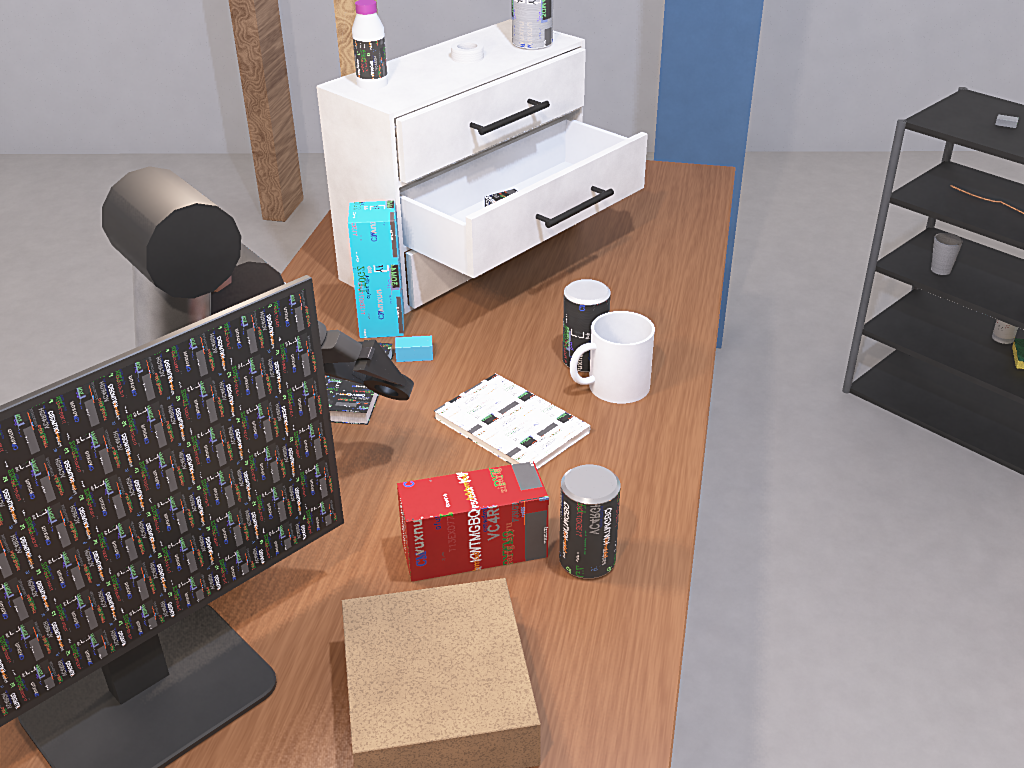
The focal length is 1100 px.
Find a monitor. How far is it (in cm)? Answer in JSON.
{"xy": [157, 530], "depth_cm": 104.0}
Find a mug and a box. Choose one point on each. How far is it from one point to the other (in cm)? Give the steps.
Mug: at (616, 361), depth ≈ 150.1 cm
Box: at (376, 268), depth ≈ 161.3 cm
Offset in the image plane ≈ 36.8 cm
Depth offset = 161.3 - 150.1 = 11.2 cm
Straight-line distance = √(offset in the image plane² + depth offset²) = √(36.8² + 11.2²) = 38.5 cm
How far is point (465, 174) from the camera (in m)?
1.741
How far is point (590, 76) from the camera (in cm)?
427.7
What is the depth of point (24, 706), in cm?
101.7
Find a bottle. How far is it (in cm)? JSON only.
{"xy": [369, 46], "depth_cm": 158.8}
